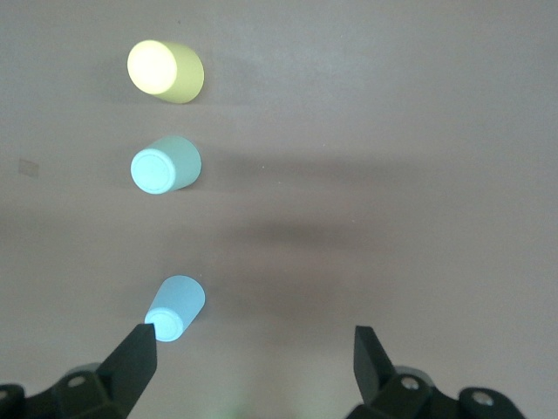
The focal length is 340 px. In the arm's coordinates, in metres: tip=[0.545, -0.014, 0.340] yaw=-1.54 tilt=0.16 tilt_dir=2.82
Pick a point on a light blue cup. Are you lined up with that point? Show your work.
Light blue cup: pixel (167, 166)
Spot straight below the gripper: (284, 189)
Gap right in the picture: about -0.136 m
Gap up in the picture: about 0.047 m
Picture right, in the arm's axes = (cos(yaw), sin(yaw)) = (cos(-1.54), sin(-1.54)) = (0.031, -1.000)
Picture up, in the arm's axes = (-sin(yaw), cos(yaw)) = (1.000, 0.031)
Move = gap right * picture right + gap up * picture up = -0.136 * (0.031, -1.000) + 0.047 * (1.000, 0.031) = (0.043, 0.137) m
Target = tip + move = (0.545, -0.014) + (0.043, 0.137) = (0.588, 0.123) m
Distance to move = sqrt(0.043^2 + 0.137^2) = 0.144 m
Lined up (within 0.02 m)? 0.144 >= 0.02, so no
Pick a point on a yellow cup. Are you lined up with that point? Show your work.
Yellow cup: pixel (166, 70)
Spot straight below the gripper: (284, 189)
Gap right in the picture: about -0.126 m
Gap up in the picture: about 0.155 m
Picture right, in the arm's axes = (cos(yaw), sin(yaw)) = (cos(-1.54), sin(-1.54)) = (0.031, -1.000)
Picture up, in the arm's axes = (-sin(yaw), cos(yaw)) = (1.000, 0.031)
Move = gap right * picture right + gap up * picture up = -0.126 * (0.031, -1.000) + 0.155 * (1.000, 0.031) = (0.151, 0.131) m
Target = tip + move = (0.545, -0.014) + (0.151, 0.131) = (0.696, 0.117) m
Distance to move = sqrt(0.151^2 + 0.131^2) = 0.200 m
Lined up (within 0.02 m)? 0.200 >= 0.02, so no
